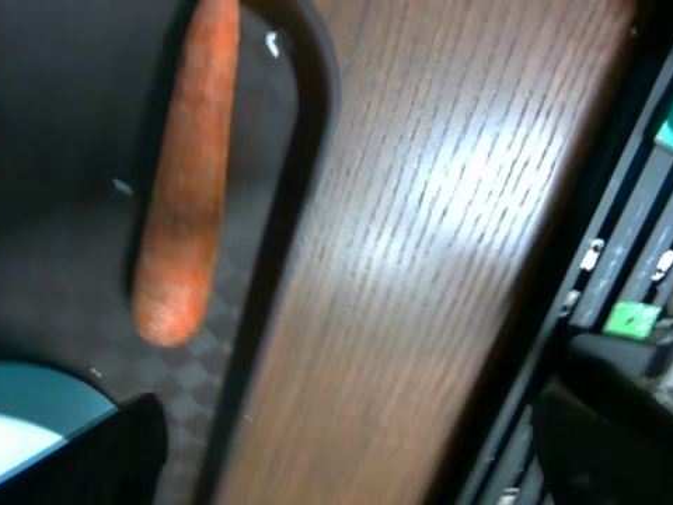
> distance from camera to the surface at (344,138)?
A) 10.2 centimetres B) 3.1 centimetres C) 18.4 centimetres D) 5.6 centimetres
C
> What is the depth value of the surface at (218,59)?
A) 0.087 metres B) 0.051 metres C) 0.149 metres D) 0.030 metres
C
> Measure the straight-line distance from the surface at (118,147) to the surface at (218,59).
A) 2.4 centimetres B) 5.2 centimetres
B
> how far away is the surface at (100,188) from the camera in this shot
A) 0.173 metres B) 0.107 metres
A
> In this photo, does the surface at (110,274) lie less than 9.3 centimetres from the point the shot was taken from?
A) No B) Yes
A
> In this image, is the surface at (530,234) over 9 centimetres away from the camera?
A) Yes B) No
A
